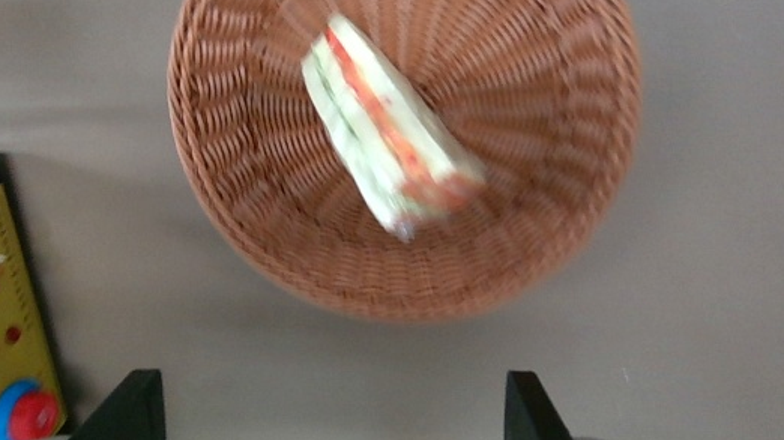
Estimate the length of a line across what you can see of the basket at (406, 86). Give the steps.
True span: about 28.8 cm
Edge pixels: (168, 86), (639, 86)
Apparent span = 639 - 168 = 471 px
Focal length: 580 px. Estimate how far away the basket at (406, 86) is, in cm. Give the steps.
Distance from the camera = focal length * true span / apparent span = 580 * 28.8 / 471 = 35.5 cm
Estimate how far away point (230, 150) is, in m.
0.406
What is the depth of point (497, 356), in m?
0.484
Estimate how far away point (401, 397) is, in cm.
50.7
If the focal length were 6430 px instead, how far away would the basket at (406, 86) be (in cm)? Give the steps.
Distance from the camera = focal length * true span / apparent span = 6430 * 28.8 / 471 = 393.2 cm
